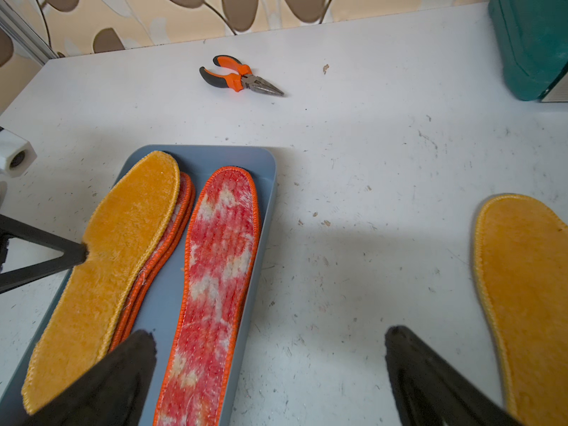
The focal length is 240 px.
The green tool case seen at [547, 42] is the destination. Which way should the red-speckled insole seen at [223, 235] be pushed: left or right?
right
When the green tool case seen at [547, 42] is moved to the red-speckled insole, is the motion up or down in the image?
down
